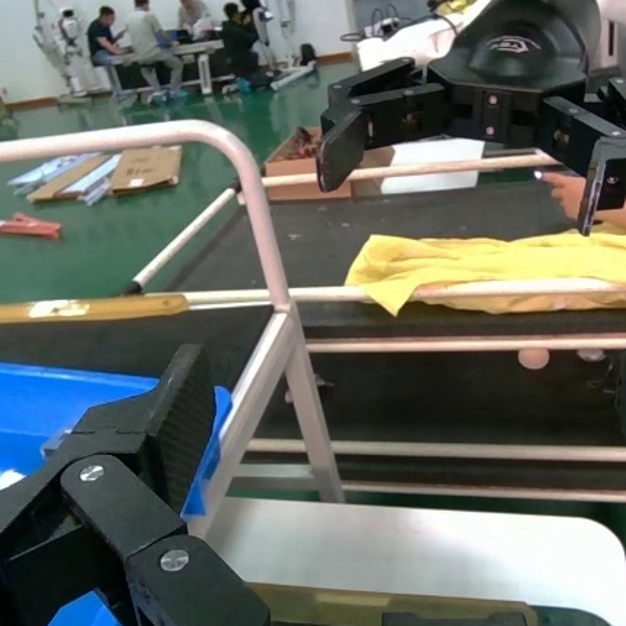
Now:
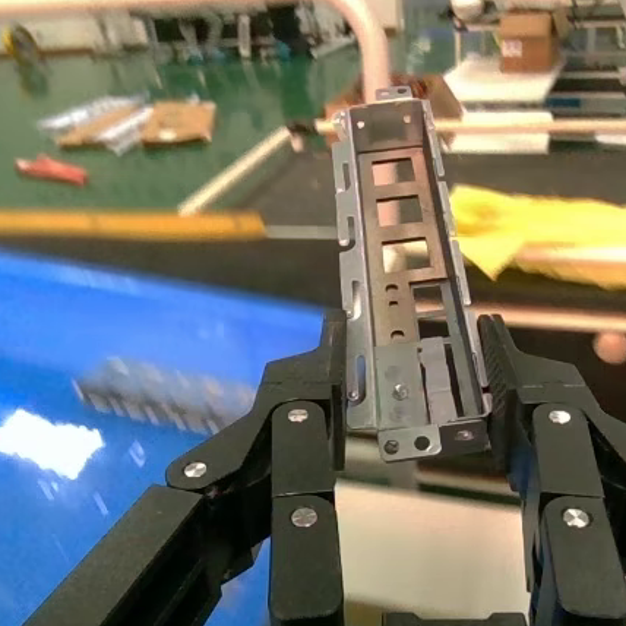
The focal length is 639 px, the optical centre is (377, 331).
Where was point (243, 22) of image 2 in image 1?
[202, 61]
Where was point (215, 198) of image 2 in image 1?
[171, 255]
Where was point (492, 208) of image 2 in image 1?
[401, 251]
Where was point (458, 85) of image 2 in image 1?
hidden
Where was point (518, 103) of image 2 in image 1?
hidden
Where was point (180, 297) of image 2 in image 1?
[104, 382]
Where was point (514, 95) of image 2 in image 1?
hidden
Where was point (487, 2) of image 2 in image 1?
[394, 63]
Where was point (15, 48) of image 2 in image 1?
out of view
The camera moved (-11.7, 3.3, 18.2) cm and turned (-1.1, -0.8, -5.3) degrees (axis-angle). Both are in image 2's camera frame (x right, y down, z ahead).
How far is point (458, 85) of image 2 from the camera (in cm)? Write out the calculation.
In image 1: hidden, so can't triangulate
Depth ≈ 316.2 cm
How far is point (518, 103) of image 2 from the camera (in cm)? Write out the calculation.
In image 1: hidden, so can't triangulate
Depth ≈ 295.4 cm
